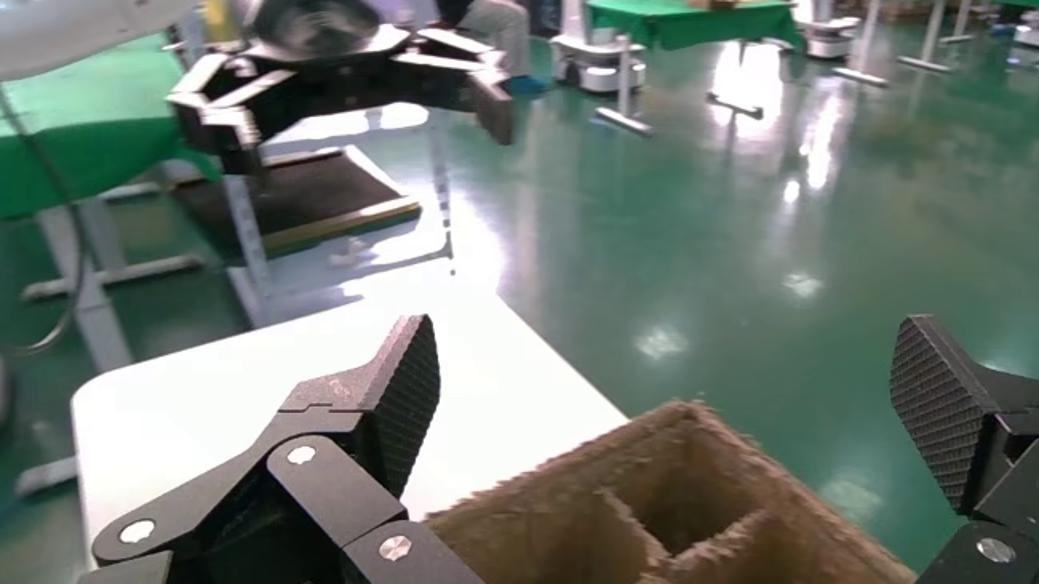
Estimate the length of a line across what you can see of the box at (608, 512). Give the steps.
True size ≈ 24.1 cm
Endpoints: (440, 514), (835, 510)
Size in pixels = √((835 - 440)² + (514 - 510)²) = 395 px
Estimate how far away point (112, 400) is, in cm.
89.8
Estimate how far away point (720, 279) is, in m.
2.52
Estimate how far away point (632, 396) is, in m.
1.97
